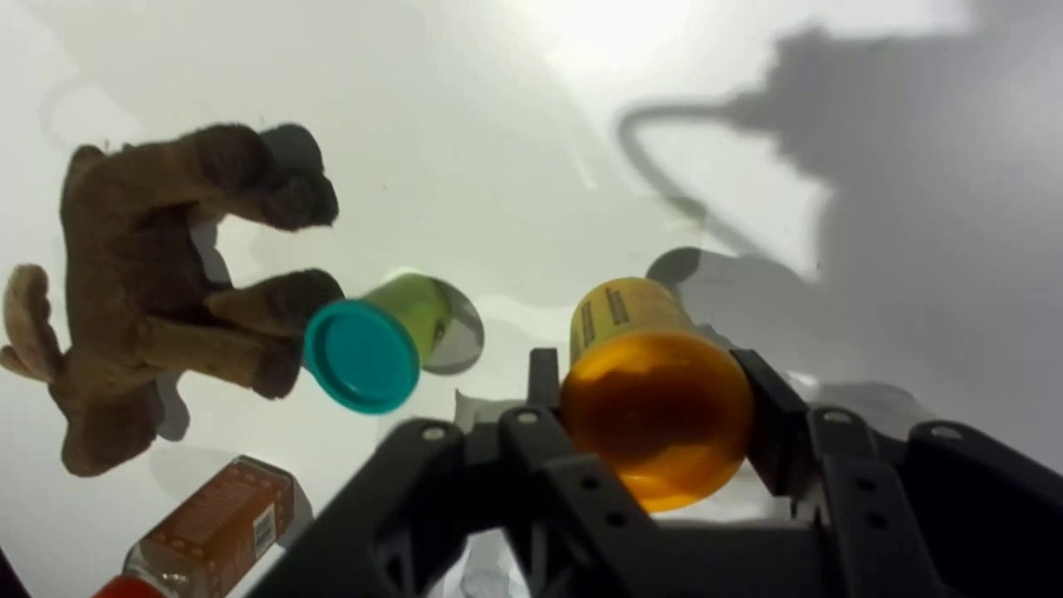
<question>Were the two exactly the same model, which would appear tinier in this gripper's view, the teal-lidded cup at (374, 335) or the orange cup at (654, 389)?</question>
<answer>the teal-lidded cup</answer>
<question>Passing an item from the spot of the orange cup at (654, 389) to the spot of the teal-lidded cup at (374, 335), which image direction does it move: left or right?</question>
<answer>left</answer>
<question>Would pulling the teal-lidded cup at (374, 335) toward the orange cup at (654, 389) mean dragging it to the right in the image?</question>
<answer>yes</answer>
<question>If a lamp at the camera lit two equally pale objects, which would get more light, the teal-lidded cup at (374, 335) or the orange cup at (654, 389)?</question>
<answer>the orange cup</answer>
